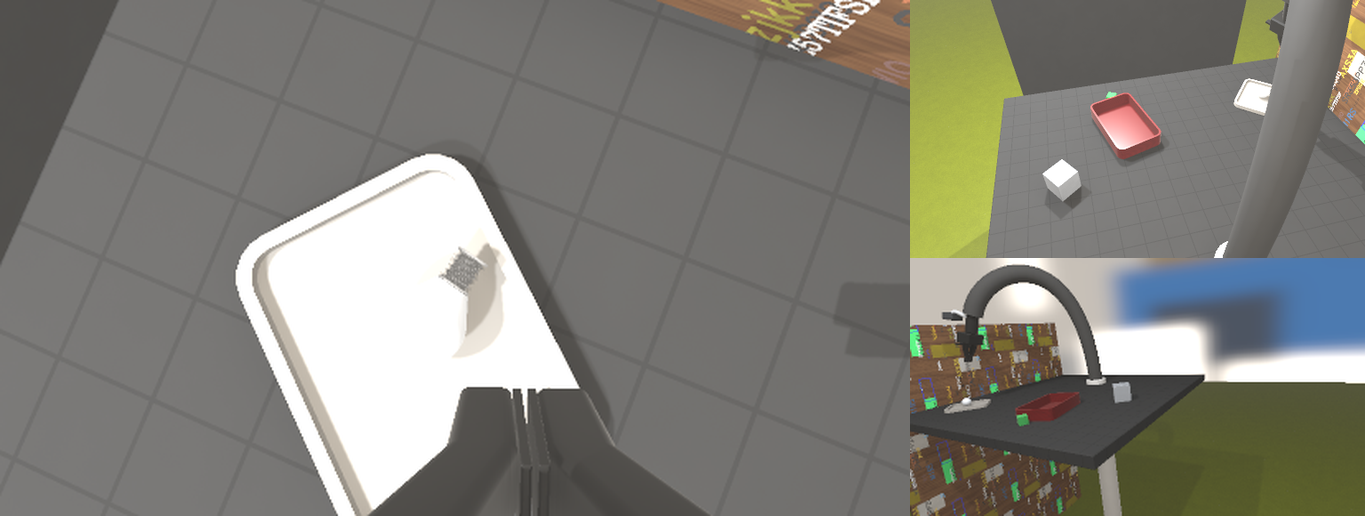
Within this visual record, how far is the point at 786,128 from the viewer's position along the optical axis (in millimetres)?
309

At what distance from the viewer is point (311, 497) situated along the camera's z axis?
1.036 ft

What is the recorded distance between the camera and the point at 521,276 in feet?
0.996

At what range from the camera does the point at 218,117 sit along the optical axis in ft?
1.074

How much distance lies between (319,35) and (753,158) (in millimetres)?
185

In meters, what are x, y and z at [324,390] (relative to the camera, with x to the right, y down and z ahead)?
(-0.052, 0.052, 0.315)

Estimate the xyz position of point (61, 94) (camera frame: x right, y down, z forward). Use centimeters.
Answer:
(-40.5, -16.9, 79.4)

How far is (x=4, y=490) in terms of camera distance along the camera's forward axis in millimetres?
326

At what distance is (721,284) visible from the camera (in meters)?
0.308

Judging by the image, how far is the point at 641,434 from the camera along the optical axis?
12.11 inches

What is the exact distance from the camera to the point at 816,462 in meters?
0.302

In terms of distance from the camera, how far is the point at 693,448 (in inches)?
12.04

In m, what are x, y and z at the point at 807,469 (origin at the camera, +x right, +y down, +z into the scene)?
(0.133, 0.079, 0.302)
